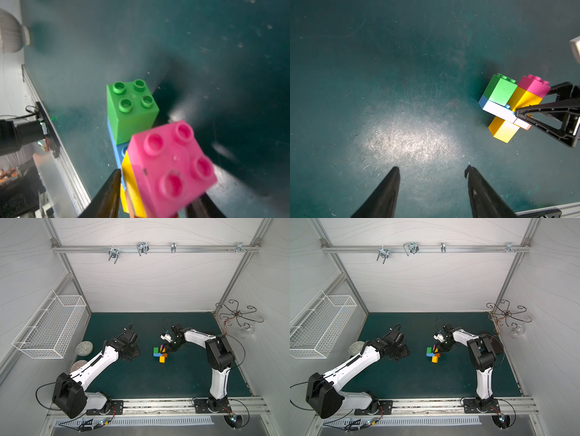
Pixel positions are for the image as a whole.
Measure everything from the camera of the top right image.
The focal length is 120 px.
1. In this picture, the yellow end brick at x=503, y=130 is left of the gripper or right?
right
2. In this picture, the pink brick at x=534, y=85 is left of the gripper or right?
right
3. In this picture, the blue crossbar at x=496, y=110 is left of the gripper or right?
right
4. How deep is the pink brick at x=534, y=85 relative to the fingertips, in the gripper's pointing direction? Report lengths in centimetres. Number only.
12.8
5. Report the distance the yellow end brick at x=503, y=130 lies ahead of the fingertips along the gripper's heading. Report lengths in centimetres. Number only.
12.3
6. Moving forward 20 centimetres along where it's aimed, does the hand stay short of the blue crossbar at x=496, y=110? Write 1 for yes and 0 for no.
0
